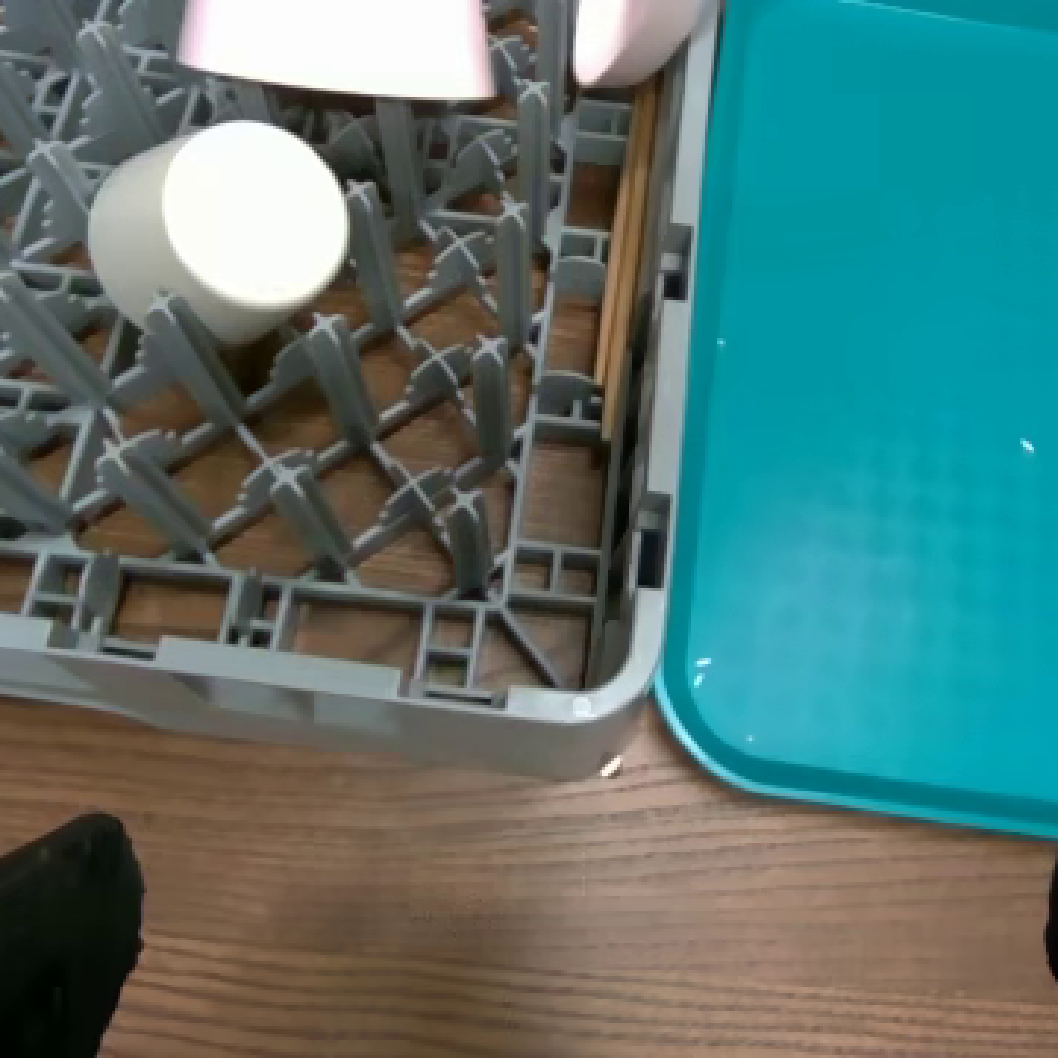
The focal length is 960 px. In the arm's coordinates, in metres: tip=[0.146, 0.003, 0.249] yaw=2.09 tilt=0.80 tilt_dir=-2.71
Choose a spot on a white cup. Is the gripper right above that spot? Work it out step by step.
White cup: at (221, 210)
Spot straight below the gripper: (527, 871)
Gap right in the image ~ -0.100 m
Gap up in the image ~ 0.185 m
Image right, in the arm's axes = (cos(yaw), sin(yaw)) = (cos(2.09), sin(2.09)) = (-0.496, 0.868)
Image up, in the arm's axes = (-sin(yaw), cos(yaw)) = (-0.868, -0.496)
Move = gap right * image right + gap up * image up = -0.100 * (-0.496, 0.868) + 0.185 * (-0.868, -0.496) = (-0.111, -0.179) m
Goal = tip + move = (0.146, 0.003) + (-0.111, -0.179) = (0.035, -0.176) m
Length of the move = sqrt((-0.111)**2 + (-0.179)**2) = 0.211 m
Lined up (within 0.02 m)? 0.211 >= 0.02, so no
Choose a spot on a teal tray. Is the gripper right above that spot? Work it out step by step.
Teal tray: at (1044, 621)
Spot straight below the gripper: (527, 871)
Gap right in the image ~ 0.203 m
Gap up in the image ~ 0.095 m
Image right, in the arm's axes = (cos(yaw), sin(yaw)) = (cos(2.09), sin(2.09)) = (-0.496, 0.868)
Image up, in the arm's axes = (-sin(yaw), cos(yaw)) = (-0.868, -0.496)
Move = gap right * image right + gap up * image up = 0.203 * (-0.496, 0.868) + 0.095 * (-0.868, -0.496) = (-0.183, 0.129) m
Goal = tip + move = (0.146, 0.003) + (-0.183, 0.129) = (-0.037, 0.132) m
Length of the move = sqrt((-0.183)**2 + 0.129**2) = 0.224 m
Lined up (within 0.02 m)? 0.224 >= 0.02, so no
